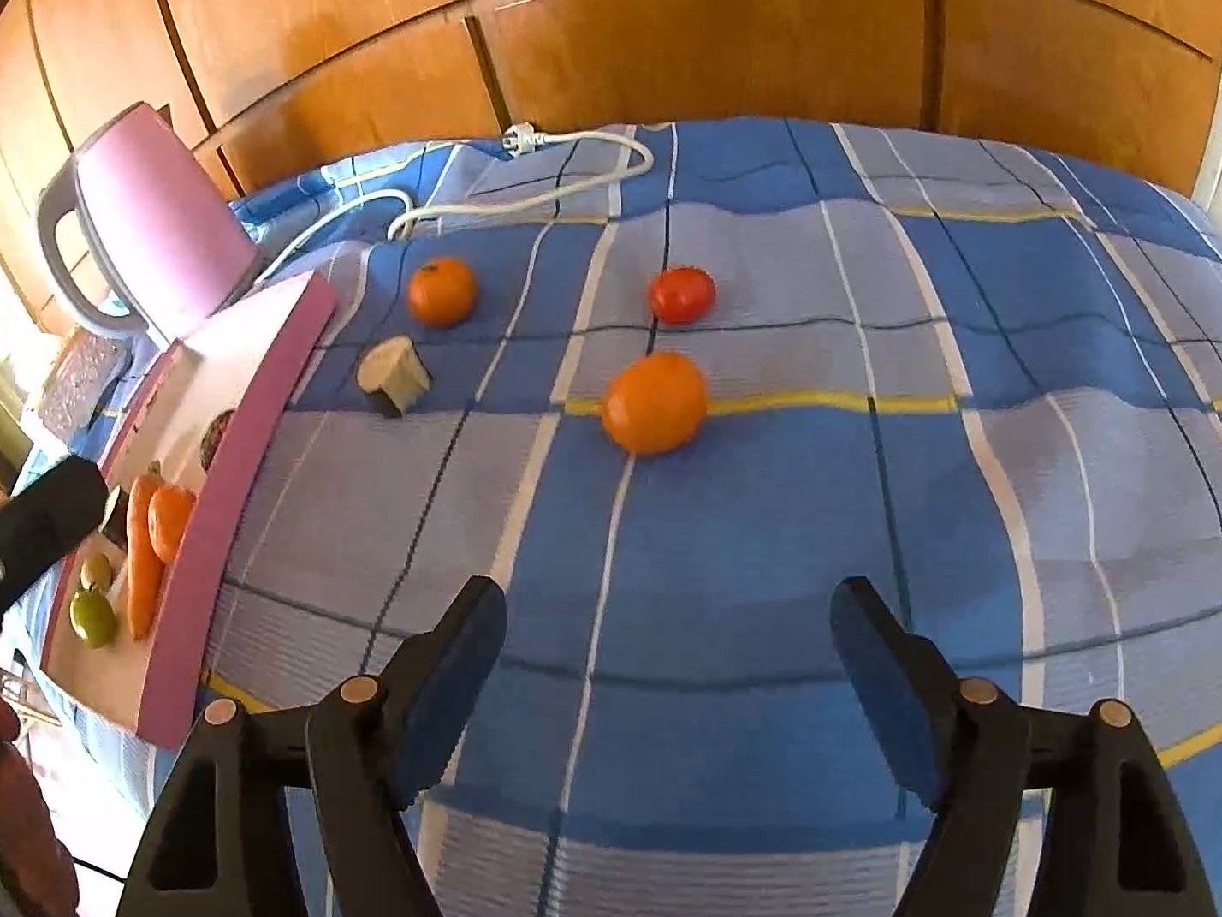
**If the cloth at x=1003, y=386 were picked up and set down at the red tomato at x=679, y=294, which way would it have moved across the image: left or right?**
left

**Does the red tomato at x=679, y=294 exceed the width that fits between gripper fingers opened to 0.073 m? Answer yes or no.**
no

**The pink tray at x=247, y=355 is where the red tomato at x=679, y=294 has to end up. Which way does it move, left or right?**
left

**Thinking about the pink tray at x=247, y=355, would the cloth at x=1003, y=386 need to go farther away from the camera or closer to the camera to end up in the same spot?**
farther

